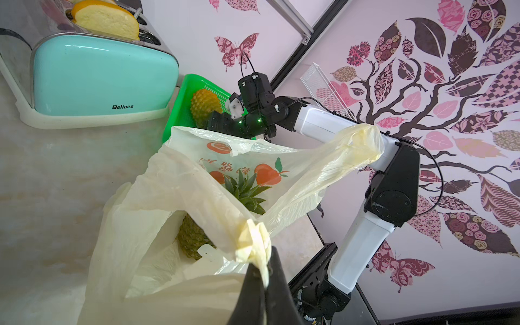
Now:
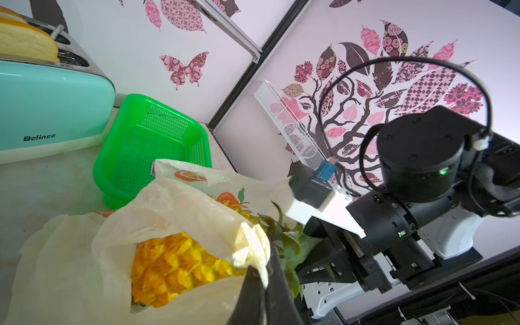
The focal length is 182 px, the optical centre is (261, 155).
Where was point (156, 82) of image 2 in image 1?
[209, 63]
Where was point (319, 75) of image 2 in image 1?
[377, 58]
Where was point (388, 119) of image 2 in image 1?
[463, 111]
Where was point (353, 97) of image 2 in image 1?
[417, 82]
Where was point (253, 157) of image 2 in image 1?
[293, 142]
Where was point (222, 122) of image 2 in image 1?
hidden
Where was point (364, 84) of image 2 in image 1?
[434, 68]
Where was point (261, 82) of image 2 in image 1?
[309, 65]
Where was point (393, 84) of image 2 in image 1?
[475, 68]
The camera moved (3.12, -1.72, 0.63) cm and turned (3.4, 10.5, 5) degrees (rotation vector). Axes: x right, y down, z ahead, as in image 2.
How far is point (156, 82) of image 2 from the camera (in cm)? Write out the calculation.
Same point in image 1: (209, 63)
Lens distortion: small, but non-square pixels can throw off triangulation
Depth ≈ 67.1 cm
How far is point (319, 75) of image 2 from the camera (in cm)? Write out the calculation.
Same point in image 1: (377, 58)
Lens distortion: small, but non-square pixels can throw off triangulation
Depth ≈ 73.6 cm
